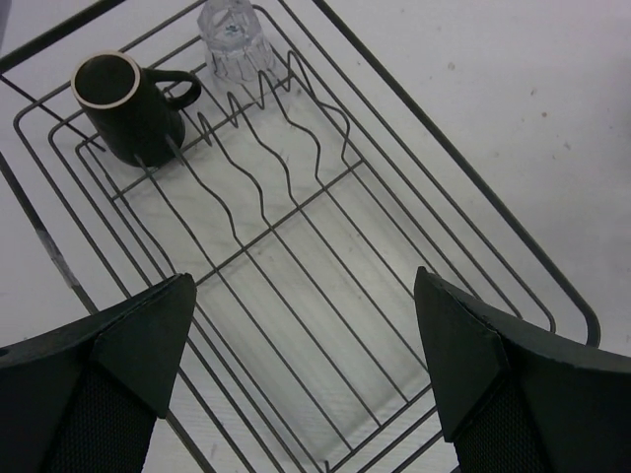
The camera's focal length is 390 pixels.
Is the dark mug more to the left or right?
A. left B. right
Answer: A.
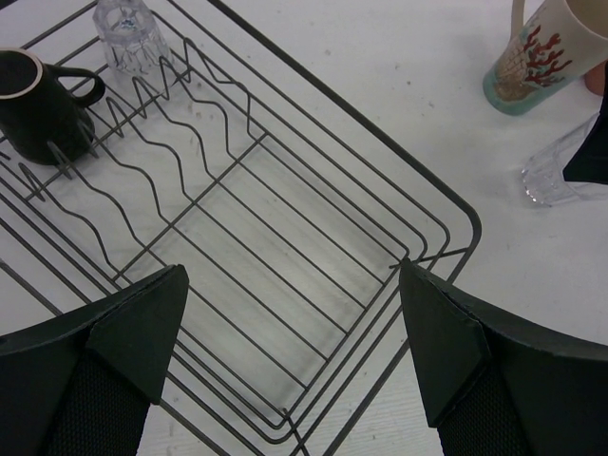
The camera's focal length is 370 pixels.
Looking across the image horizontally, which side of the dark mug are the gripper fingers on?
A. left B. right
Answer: B.
